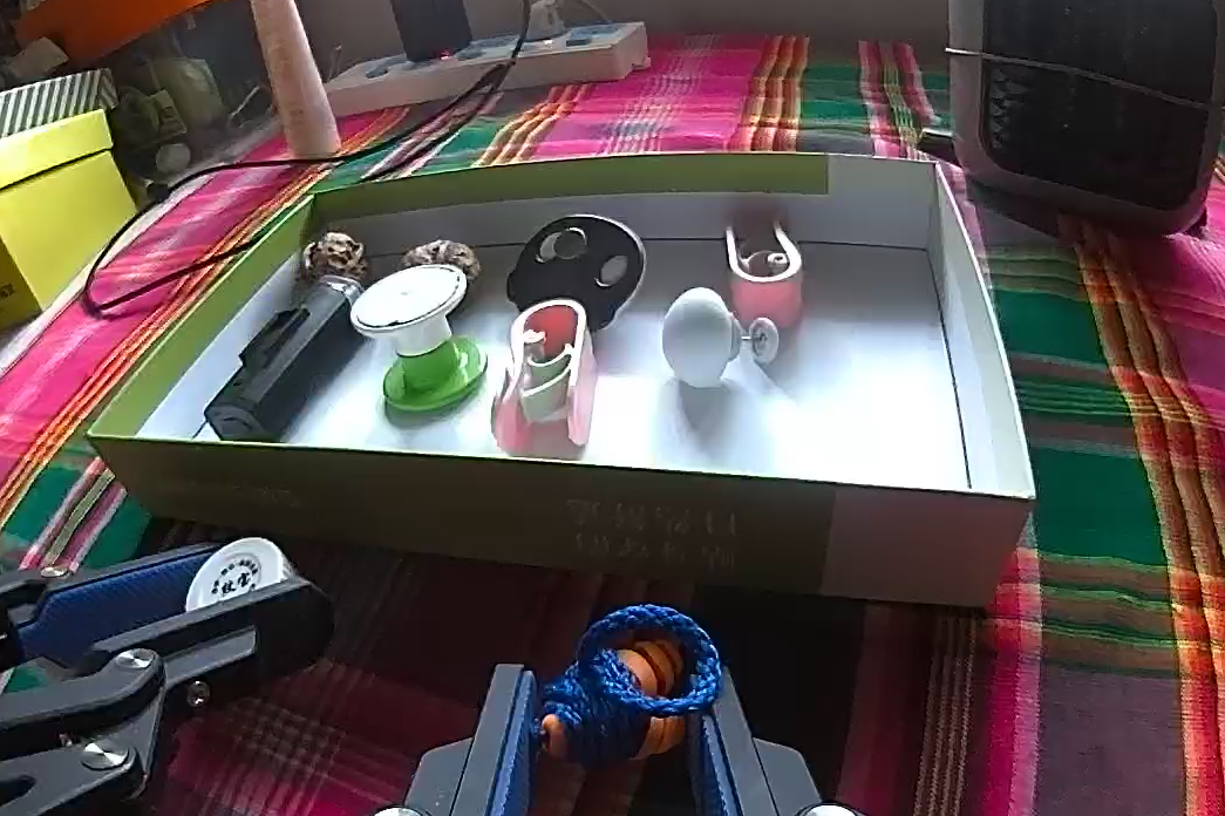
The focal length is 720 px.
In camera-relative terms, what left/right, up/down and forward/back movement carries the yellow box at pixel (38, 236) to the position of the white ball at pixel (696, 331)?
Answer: Right by 407 millimetres; down by 139 millimetres; back by 175 millimetres.
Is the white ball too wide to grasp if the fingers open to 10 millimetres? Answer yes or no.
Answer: Yes.
